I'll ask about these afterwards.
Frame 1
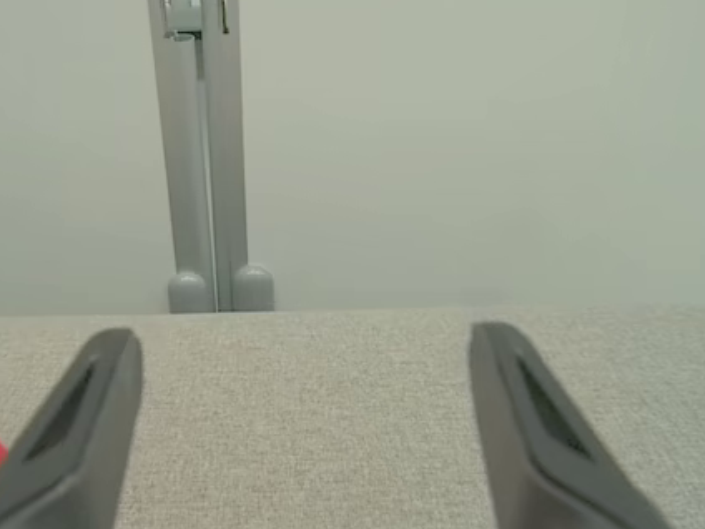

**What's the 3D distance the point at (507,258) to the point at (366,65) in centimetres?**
22.6 cm

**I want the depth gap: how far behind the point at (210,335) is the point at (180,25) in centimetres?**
22.3 cm

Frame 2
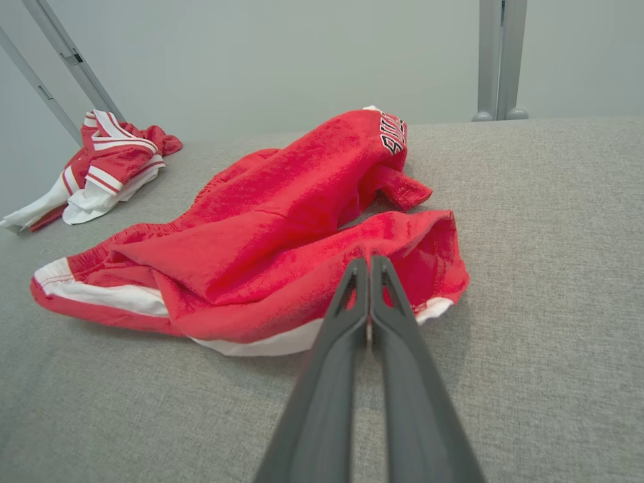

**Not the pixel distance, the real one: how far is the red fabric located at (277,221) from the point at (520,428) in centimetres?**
15.8 cm

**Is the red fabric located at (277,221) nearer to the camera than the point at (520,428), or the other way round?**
the point at (520,428)

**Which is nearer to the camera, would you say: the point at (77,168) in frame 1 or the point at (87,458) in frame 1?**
the point at (87,458) in frame 1

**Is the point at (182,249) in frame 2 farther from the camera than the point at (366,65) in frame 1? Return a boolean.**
false

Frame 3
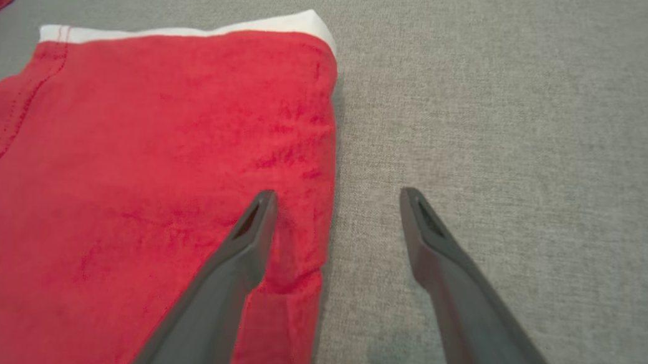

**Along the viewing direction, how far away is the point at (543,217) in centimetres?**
11.5 cm

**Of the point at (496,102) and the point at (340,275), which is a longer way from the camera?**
the point at (496,102)

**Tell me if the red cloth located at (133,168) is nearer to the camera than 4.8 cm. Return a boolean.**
false

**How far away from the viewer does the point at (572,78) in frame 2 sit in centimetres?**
49.5 cm

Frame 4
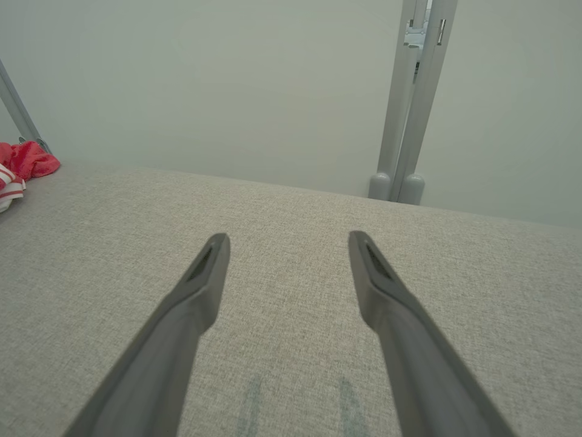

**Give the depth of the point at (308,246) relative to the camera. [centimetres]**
23.7 cm

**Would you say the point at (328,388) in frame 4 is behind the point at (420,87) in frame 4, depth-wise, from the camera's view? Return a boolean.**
false

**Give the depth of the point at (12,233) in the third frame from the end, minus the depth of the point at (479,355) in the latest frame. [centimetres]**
28.3 cm

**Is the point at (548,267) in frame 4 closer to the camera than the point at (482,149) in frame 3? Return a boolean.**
false

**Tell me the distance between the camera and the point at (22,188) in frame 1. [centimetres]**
69.9 cm

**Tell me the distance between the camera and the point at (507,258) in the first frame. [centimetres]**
78.0 cm

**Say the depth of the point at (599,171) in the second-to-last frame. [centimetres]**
12.0 cm

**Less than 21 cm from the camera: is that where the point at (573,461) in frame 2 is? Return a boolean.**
true

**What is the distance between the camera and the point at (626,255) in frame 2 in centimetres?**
16.8 cm

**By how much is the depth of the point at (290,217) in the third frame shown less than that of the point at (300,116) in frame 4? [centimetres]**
44.1 cm

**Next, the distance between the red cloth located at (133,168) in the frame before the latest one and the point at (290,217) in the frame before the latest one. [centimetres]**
6.2 cm

